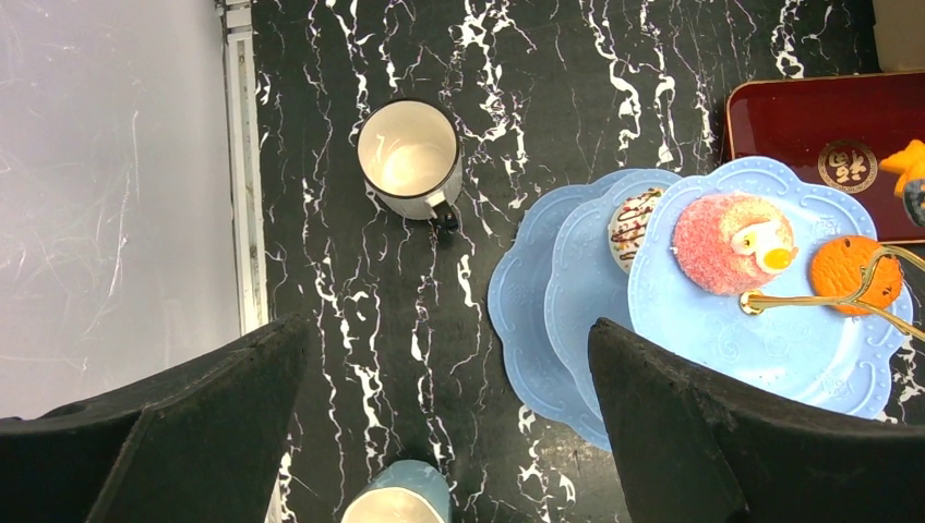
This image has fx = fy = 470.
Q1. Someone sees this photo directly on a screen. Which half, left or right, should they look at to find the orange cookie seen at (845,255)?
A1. Right.

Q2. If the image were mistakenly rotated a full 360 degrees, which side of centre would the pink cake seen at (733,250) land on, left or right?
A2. Right.

